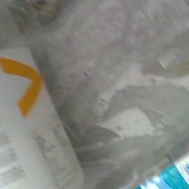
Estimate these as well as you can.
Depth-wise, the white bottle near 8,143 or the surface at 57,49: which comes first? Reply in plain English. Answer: Of the surface at 57,49 and the white bottle near 8,143, the one nearer the lens is the white bottle near 8,143.
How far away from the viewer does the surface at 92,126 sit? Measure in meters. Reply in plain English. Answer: Relative to the camera, the surface at 92,126 sits at a depth of 0.226 m.
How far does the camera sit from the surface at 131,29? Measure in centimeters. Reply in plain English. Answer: The z-distance from the camera to the surface at 131,29 is 19.9 cm.
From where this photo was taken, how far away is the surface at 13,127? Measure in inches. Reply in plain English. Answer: The camera sees the surface at 13,127 at a depth of 7.0 in.
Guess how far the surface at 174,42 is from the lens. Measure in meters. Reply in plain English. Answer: The distance from the camera to the surface at 174,42 is 0.192 m.
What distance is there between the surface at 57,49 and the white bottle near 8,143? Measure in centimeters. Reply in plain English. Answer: The 3D distance between the surface at 57,49 and the white bottle near 8,143 comes to 7.5 cm.
